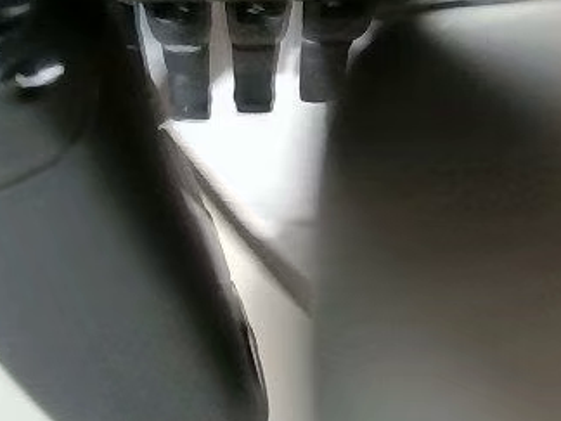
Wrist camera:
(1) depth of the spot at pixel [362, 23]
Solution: 0.119 meters
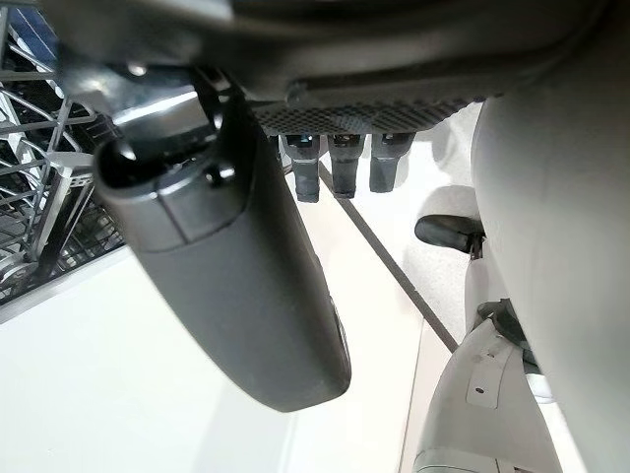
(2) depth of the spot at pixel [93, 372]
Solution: 0.246 meters
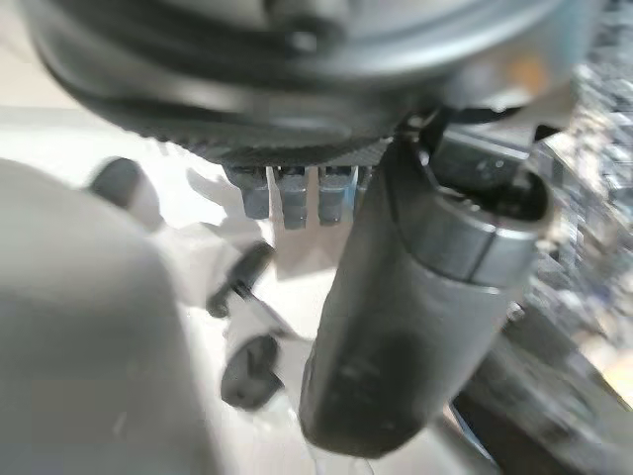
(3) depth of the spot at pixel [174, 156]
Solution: 0.591 meters
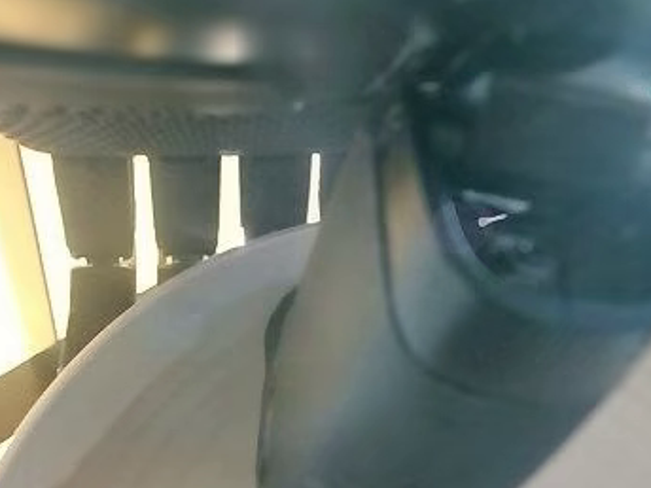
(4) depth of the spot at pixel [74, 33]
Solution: 0.050 meters
